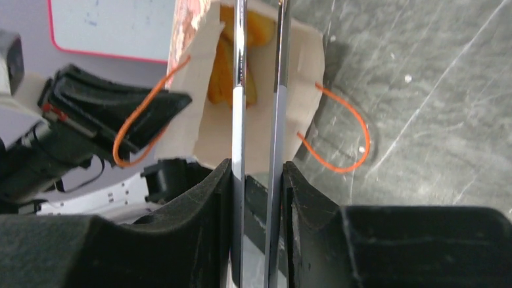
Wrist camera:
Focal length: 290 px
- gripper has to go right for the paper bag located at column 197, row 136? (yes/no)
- no
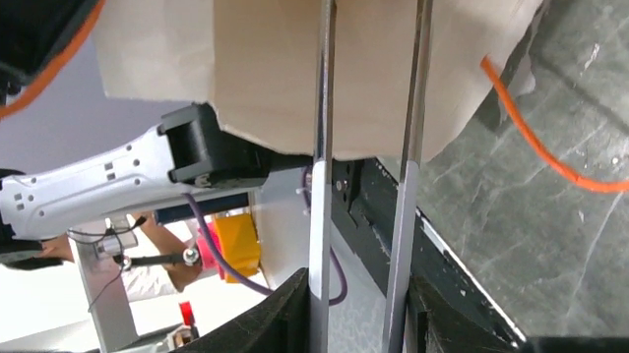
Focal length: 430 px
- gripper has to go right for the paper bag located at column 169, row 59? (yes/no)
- no
